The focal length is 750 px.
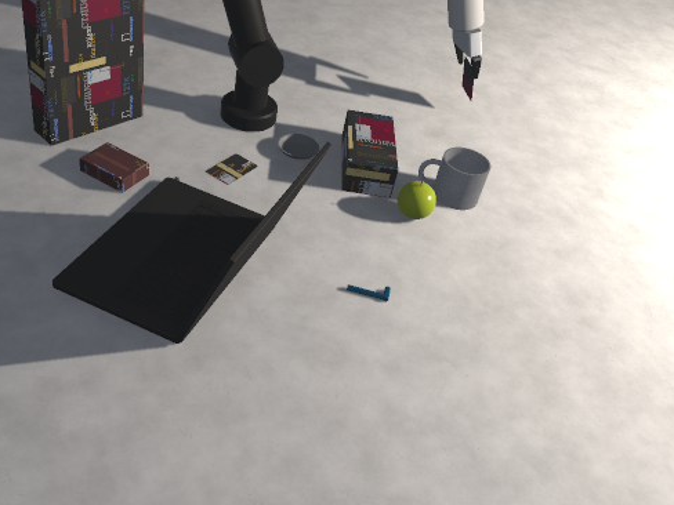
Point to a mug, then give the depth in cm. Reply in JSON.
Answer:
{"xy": [455, 182], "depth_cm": 134.7}

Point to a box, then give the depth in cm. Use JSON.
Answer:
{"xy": [84, 40], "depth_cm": 123.1}

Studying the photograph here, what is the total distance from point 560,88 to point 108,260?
4.019 ft

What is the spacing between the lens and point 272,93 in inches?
62.18

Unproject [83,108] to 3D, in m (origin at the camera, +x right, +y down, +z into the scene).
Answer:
(-0.449, -0.256, 1.308)

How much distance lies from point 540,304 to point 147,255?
63.2cm

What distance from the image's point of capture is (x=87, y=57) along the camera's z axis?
125.4 cm

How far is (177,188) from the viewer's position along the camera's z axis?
1.258m

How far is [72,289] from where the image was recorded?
104.4 cm

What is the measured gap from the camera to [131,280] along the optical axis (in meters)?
1.077

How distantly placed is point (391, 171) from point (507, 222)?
238mm

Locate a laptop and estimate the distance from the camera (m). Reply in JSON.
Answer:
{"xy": [173, 255], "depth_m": 1.131}

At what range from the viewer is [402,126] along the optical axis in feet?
5.158

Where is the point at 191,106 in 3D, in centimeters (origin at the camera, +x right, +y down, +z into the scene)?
(-29.1, -29.1, 148.1)

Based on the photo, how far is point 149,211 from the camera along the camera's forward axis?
120.0 centimetres

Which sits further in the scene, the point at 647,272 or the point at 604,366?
the point at 647,272

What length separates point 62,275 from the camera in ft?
3.477

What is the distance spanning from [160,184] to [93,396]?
44.3 cm
